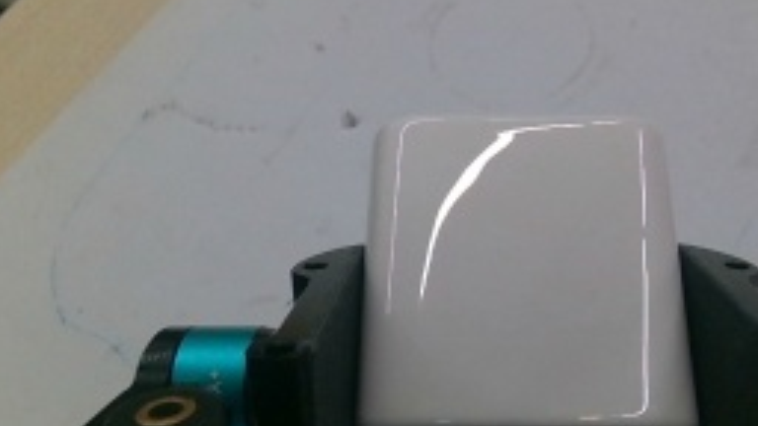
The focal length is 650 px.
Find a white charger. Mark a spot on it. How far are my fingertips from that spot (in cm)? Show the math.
Where the fingertips would meet: pixel (516, 332), depth ~ 11.4 cm
White charger: pixel (525, 329), depth ~ 9.3 cm
Forward = object depth - fingertip depth = 9.3 - 11.4 = -2.1 cm
Right of the fingertips ~ 0.0 cm
Down from the fingertips ~ -0.2 cm
Straight-line distance = sqrt(forward**2 + right**2 + down**2) = sqrt((-2.1)**2 + 0.0**2 + (-0.2)**2) = 2.1 cm
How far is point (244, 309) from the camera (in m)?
0.174
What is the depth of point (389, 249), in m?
0.100
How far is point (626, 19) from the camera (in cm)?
19.3
